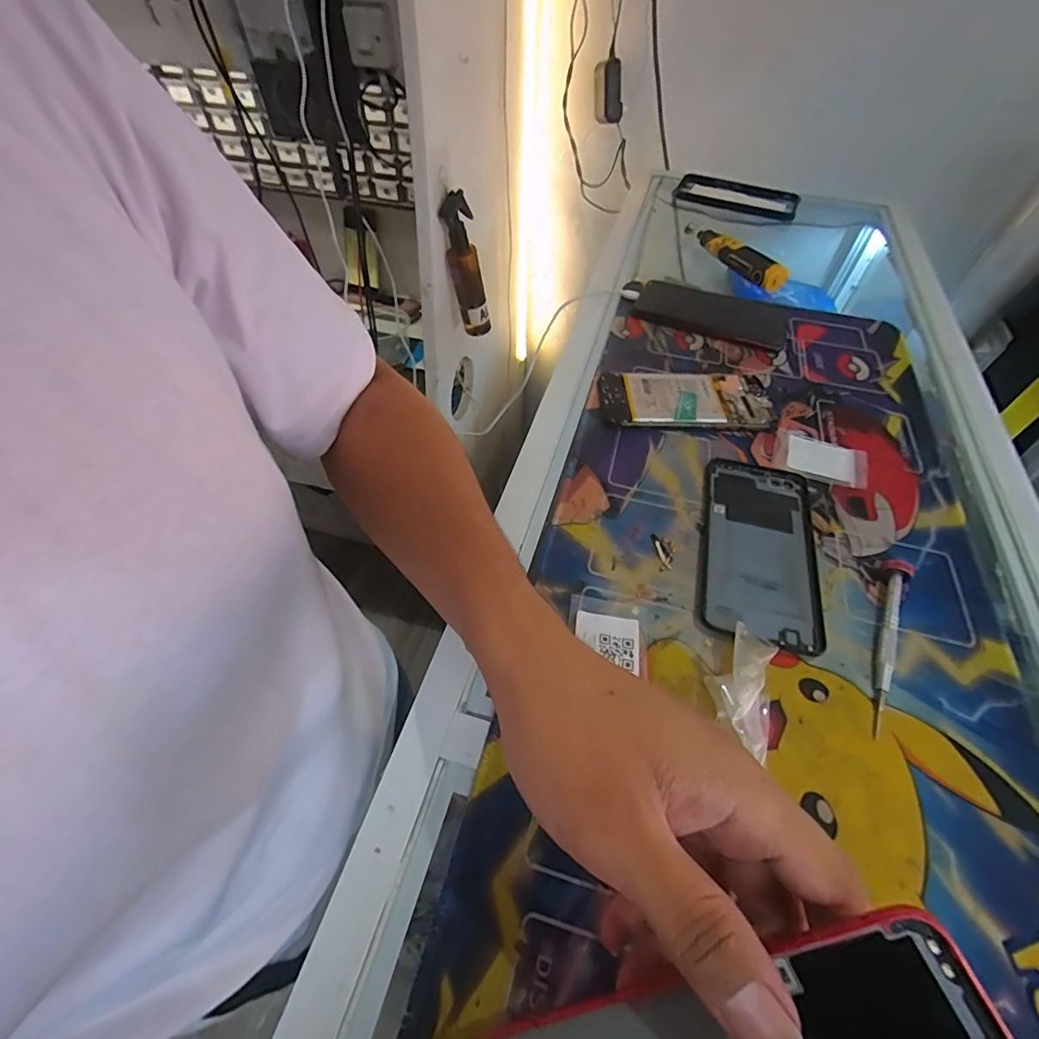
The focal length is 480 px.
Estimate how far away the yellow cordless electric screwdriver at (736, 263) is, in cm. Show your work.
Opposite edges: (686, 226), (785, 284)
Actual size parallel to the image plane ≈ 14.2 cm
Size in the image = √((785 − 686)² + (284 − 226)²) = 115 px
Distance = focal length × actual size ÷ size in the image = 480 × 14.2 ÷ 115 = 59.3 cm
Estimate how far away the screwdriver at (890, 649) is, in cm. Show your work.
Opposite edges: (896, 559), (879, 735)
Actual size parallel to the image plane ≈ 10.9 cm
Size in the image = √((896 − 879)² + (735 − 559)²) = 177 px
Distance = focal length × actual size ÷ size in the image = 480 × 10.9 ÷ 177 = 29.6 cm
